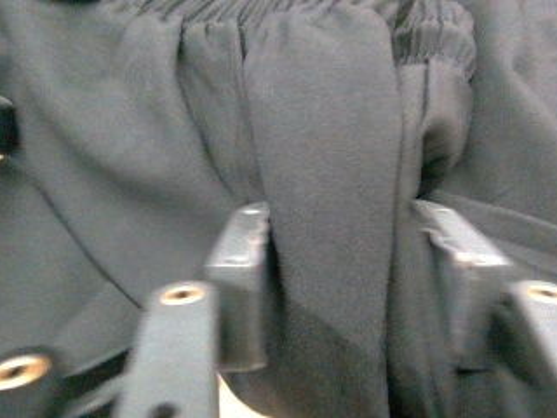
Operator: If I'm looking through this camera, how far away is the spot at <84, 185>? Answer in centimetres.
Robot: It's about 16.6 cm away.
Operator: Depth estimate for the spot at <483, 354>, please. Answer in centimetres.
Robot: Roughly 7.2 cm from the viewpoint.
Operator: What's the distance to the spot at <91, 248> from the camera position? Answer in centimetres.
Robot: The camera is 15.7 cm from the spot at <91, 248>.
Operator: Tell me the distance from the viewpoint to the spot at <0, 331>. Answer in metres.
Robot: 0.155 m from the camera.
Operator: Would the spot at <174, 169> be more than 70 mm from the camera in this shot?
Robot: Yes.
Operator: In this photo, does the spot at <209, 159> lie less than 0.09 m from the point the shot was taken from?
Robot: No.
